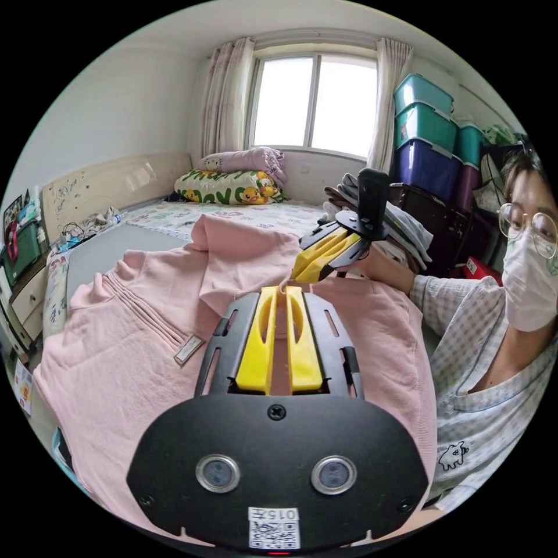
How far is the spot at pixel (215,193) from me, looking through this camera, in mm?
It's 1986 mm away.
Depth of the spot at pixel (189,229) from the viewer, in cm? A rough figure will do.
106 cm, roughly.
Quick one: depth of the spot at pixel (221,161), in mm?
2020 mm, roughly.
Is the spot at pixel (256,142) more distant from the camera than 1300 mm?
Yes.
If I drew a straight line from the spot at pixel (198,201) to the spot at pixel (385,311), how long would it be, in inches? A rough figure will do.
Estimated: 105 in.
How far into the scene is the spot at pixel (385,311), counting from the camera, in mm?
447 mm.
